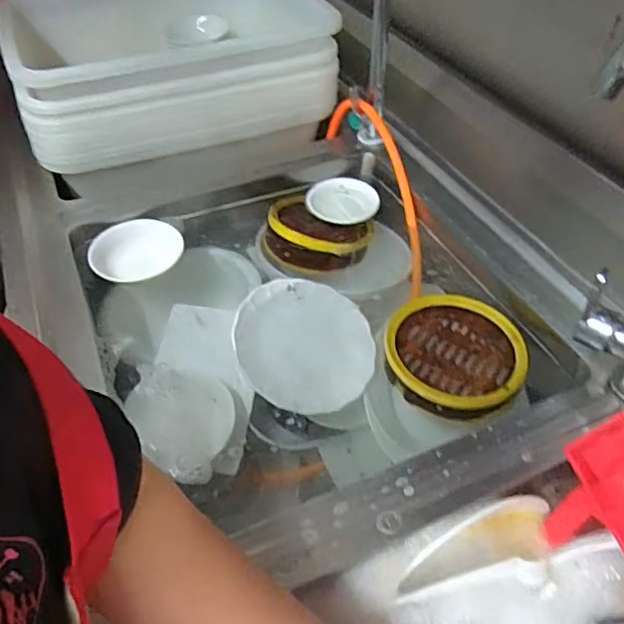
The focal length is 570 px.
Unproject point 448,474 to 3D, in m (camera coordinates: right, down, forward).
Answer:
(0.127, 0.152, 0.559)

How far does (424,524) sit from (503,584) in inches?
3.85

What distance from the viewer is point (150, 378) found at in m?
0.65

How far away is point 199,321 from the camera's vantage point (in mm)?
749

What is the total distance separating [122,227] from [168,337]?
197mm

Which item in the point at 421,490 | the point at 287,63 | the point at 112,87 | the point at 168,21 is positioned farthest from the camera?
the point at 168,21

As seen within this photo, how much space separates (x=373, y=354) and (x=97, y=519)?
495mm

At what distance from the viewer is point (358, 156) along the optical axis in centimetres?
94.0

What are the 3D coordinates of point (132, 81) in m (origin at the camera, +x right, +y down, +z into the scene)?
(-0.266, -0.342, 0.812)

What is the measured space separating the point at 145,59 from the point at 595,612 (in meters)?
0.86

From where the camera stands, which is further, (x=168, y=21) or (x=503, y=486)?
(x=168, y=21)

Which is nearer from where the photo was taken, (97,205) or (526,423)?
(526,423)

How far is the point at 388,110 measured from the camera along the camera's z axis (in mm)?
994

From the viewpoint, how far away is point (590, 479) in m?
0.52

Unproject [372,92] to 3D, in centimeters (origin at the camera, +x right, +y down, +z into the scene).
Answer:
(9.3, -34.6, 88.4)

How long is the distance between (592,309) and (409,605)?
33.8 cm

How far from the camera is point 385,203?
0.92m

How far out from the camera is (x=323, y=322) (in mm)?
760

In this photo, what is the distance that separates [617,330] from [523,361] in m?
0.12

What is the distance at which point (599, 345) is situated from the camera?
23.71 inches

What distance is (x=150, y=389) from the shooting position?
640mm

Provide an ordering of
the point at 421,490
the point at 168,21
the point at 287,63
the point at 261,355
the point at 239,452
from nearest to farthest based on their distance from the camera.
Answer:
the point at 421,490, the point at 239,452, the point at 261,355, the point at 287,63, the point at 168,21
